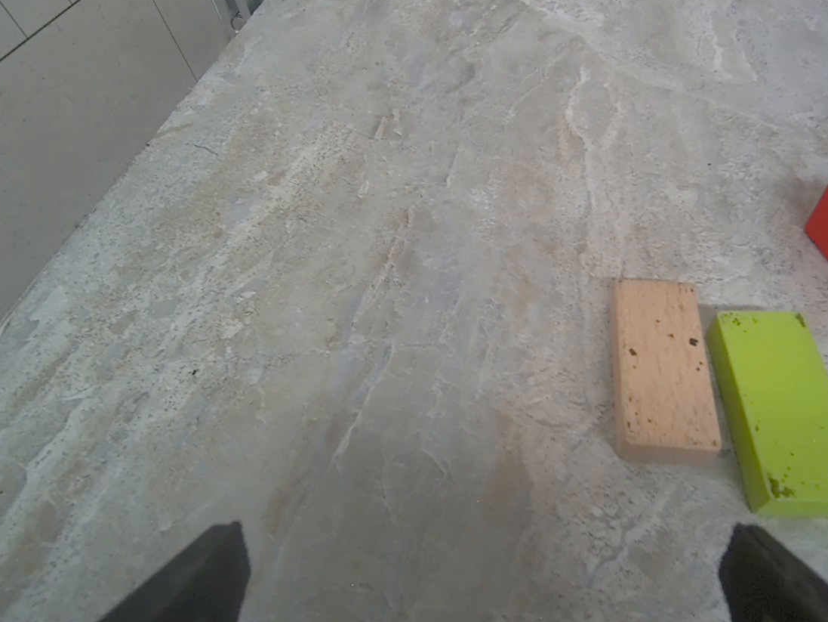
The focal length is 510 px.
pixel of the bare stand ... Not in frame
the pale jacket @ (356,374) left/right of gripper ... Not in this picture
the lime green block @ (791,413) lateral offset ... Right: 9.9 centimetres
